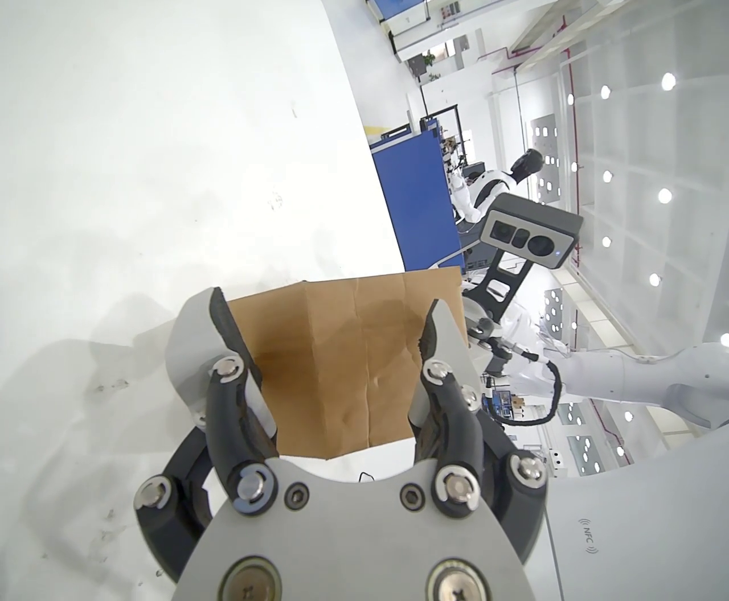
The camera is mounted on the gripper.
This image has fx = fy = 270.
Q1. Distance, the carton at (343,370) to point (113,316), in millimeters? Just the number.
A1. 109

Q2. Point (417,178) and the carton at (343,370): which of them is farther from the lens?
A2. point (417,178)

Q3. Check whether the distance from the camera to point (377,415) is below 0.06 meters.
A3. No

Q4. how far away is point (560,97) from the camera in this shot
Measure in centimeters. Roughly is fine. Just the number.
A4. 583

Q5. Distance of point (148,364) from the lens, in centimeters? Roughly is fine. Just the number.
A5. 13

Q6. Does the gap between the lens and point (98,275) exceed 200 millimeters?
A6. No

